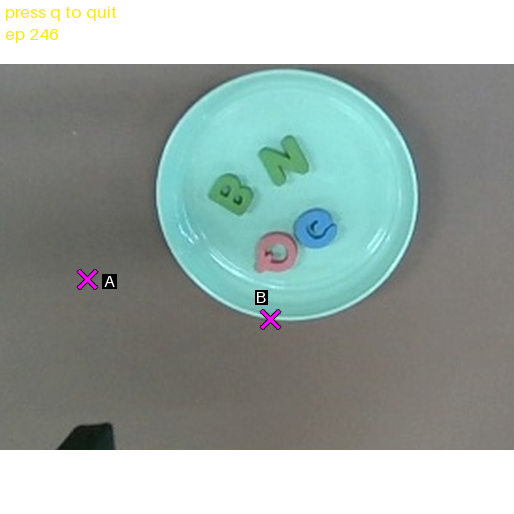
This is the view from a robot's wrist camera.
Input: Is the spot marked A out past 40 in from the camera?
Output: no
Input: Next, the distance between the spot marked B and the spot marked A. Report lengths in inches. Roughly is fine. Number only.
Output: 6
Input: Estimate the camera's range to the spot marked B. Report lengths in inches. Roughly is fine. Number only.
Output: 23
